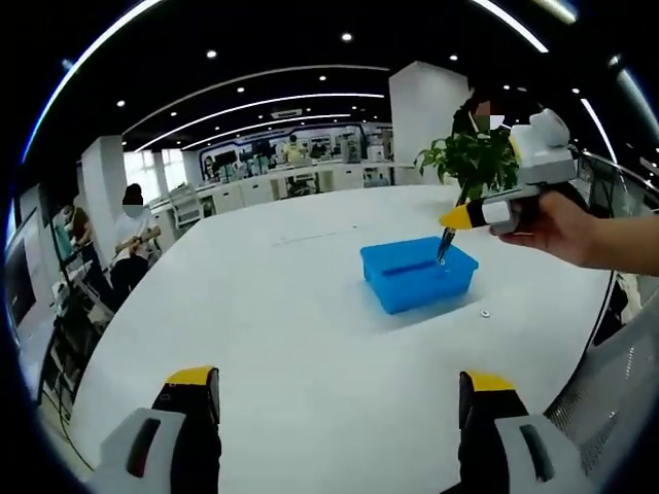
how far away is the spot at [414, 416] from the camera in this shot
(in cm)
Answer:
It's 16 cm away.
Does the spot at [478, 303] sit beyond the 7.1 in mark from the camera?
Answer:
Yes.
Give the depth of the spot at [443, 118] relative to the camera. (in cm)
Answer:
It's 200 cm away.
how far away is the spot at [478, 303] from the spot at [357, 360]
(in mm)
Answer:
About 212 mm, straight-line.
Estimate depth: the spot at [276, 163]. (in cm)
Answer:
It's roughly 462 cm from the lens.
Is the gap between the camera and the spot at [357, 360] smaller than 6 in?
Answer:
No.
